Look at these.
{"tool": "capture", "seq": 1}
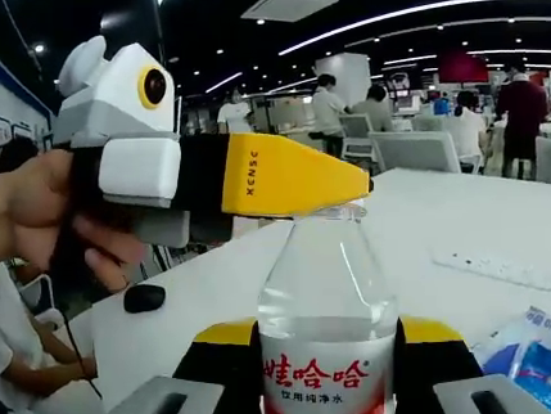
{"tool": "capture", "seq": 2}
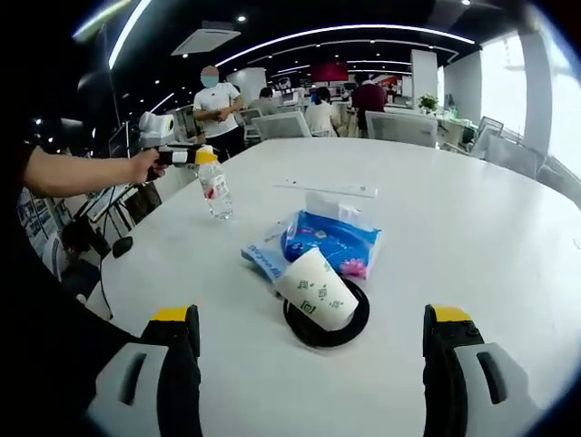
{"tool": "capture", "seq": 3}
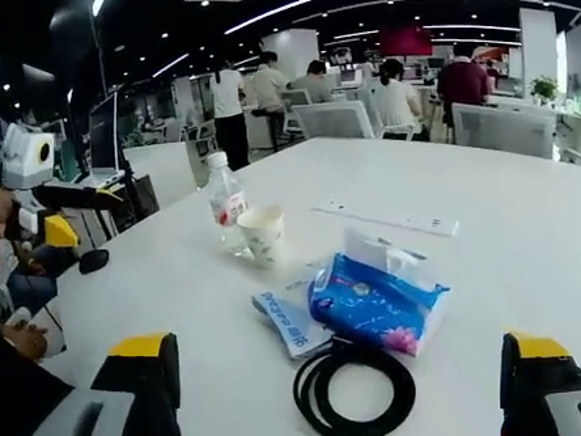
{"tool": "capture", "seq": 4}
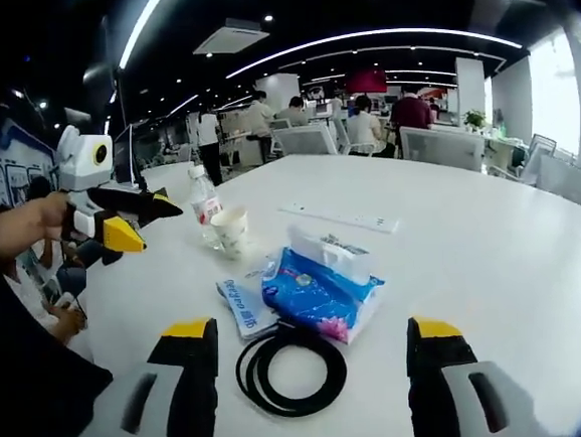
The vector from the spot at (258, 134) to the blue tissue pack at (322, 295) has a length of 142 in.
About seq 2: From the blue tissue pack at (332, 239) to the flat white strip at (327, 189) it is 10 in.
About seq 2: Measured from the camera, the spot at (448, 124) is 96 in away.
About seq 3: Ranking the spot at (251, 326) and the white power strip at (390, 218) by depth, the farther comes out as the white power strip at (390, 218).
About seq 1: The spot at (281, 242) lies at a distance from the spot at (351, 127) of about 99 in.
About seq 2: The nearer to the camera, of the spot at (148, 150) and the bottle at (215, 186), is the spot at (148, 150).
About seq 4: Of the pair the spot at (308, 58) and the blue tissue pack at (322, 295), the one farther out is the spot at (308, 58).
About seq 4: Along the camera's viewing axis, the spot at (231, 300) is 11 in out.
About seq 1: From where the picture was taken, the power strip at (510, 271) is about 13 in away.
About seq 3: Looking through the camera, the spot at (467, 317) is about 11 in away.
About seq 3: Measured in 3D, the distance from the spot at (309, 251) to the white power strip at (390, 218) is 7 in.
